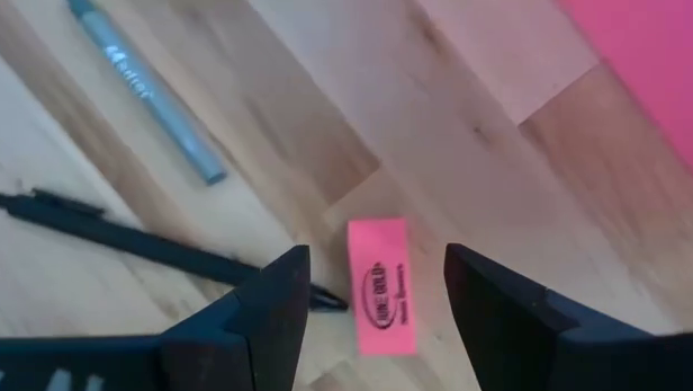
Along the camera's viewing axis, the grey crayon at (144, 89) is 13.1 centimeters out.
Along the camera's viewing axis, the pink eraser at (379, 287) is 13.3 centimeters out.
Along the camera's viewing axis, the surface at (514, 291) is 7.5 centimeters out.
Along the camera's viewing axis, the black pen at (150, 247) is 13.9 centimeters out.
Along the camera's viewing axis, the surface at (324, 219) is 13.4 centimeters out.
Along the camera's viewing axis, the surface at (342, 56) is 12.5 centimeters out.
